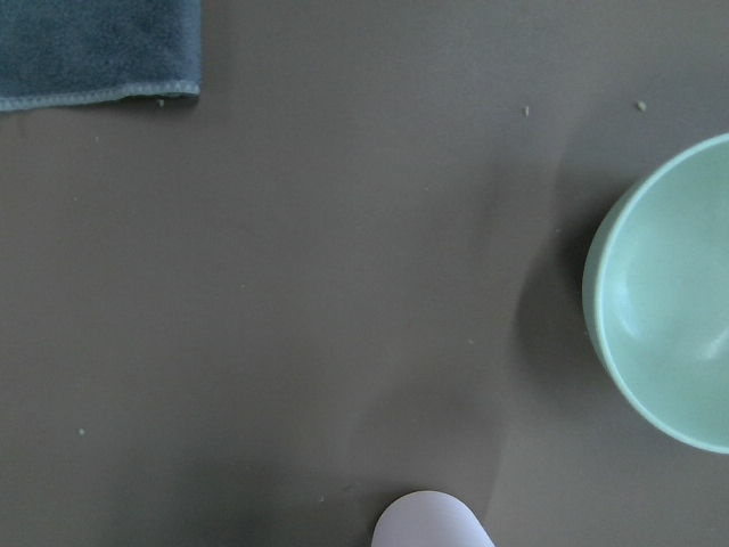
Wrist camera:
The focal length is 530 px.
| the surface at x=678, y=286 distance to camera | 260 mm. |
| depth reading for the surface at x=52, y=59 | 251 mm. |
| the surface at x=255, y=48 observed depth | 258 mm. |
